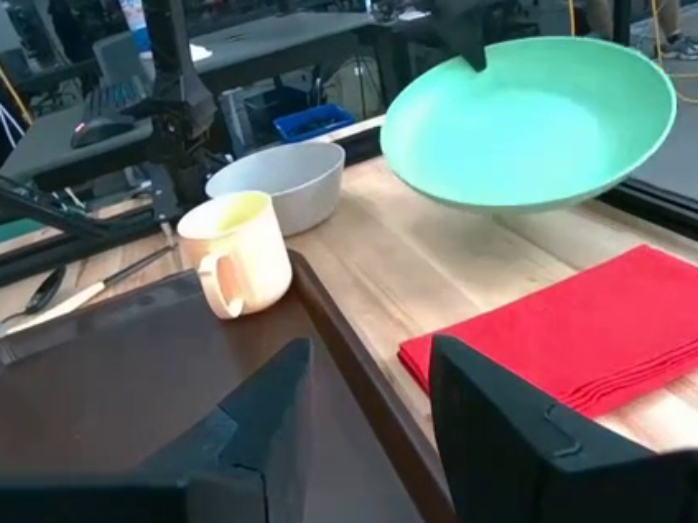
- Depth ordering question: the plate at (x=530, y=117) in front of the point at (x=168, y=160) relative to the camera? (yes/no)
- Yes
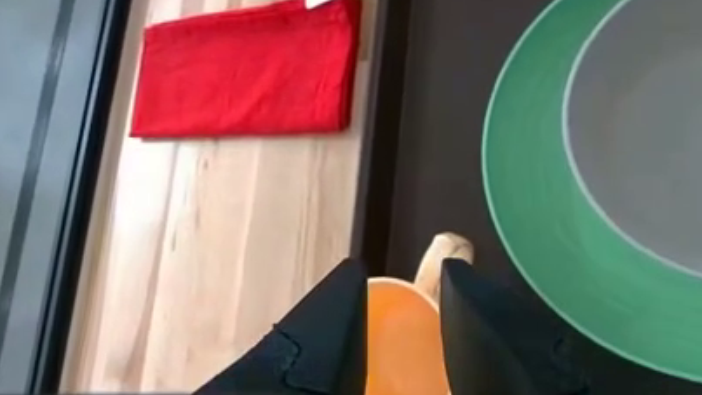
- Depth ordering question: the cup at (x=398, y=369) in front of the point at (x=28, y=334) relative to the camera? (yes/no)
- Yes
